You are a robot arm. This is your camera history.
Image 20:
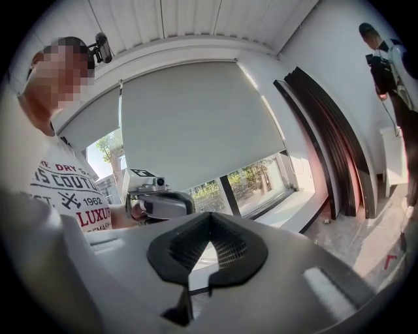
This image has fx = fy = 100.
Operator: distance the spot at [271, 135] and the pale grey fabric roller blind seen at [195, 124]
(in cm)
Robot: ~85.0 centimetres.
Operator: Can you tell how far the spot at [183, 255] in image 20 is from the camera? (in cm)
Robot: ~6.2 centimetres.
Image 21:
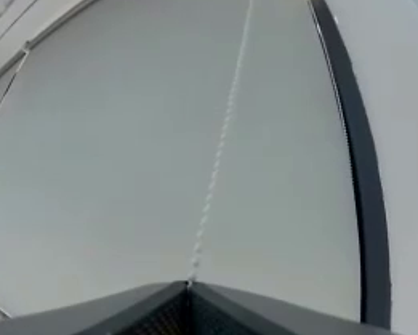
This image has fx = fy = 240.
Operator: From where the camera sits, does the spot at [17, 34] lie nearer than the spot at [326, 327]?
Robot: No.
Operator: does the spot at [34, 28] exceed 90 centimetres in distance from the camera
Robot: Yes.
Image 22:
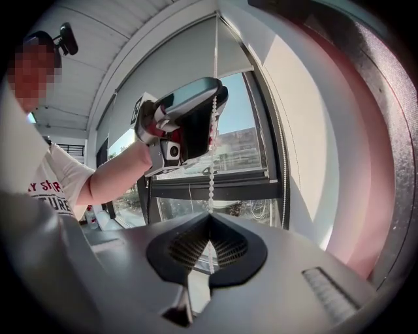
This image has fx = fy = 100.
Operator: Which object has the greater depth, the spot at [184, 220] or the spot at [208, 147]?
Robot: The spot at [208, 147].
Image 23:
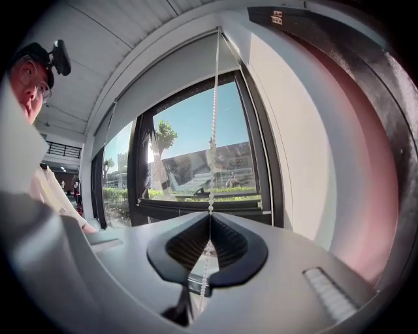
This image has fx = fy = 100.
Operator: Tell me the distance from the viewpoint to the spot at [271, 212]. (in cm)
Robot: ~32.0 centimetres.
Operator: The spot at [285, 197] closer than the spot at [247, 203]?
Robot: Yes.
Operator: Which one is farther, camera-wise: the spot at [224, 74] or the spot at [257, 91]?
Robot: The spot at [224, 74].
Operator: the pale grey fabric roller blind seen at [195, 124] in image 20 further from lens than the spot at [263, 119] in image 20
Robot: No.
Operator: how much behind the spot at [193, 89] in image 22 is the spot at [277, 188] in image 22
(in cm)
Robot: ~25.0 centimetres.
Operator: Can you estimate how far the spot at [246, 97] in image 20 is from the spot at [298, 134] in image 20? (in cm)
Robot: ~73.8 centimetres.
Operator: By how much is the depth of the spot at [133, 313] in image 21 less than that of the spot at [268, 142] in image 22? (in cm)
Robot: 28.5 centimetres.
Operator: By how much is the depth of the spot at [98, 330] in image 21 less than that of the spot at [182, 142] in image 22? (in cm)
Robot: 10.9 centimetres.
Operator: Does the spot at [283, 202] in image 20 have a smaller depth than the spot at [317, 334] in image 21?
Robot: No.
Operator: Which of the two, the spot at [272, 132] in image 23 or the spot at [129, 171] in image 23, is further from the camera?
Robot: The spot at [129, 171] in image 23.
